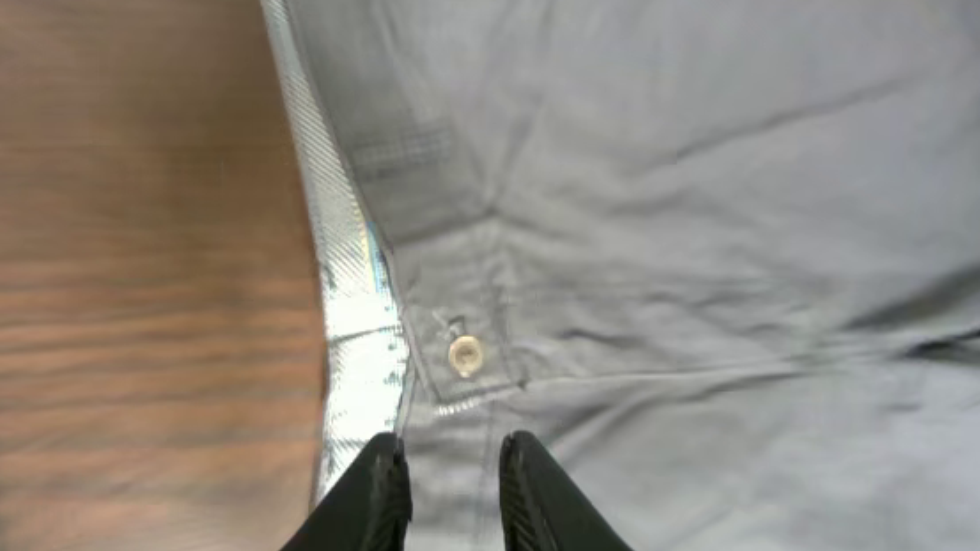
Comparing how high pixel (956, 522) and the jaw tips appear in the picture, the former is lower.
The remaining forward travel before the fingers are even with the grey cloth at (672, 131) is 22 cm.
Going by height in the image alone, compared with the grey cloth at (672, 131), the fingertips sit lower.
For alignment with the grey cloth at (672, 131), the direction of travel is right.
